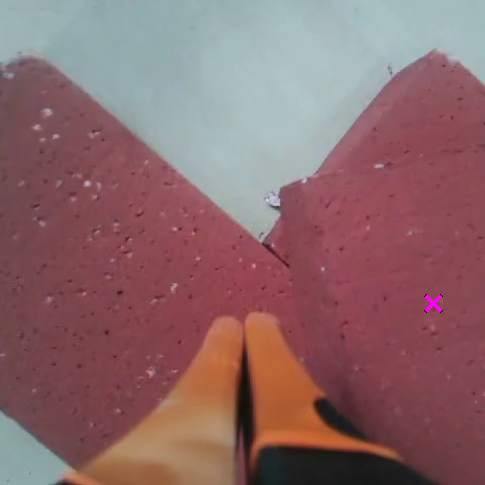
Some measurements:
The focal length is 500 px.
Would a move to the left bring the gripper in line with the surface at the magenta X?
no
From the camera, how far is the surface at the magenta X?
about 17.2 cm
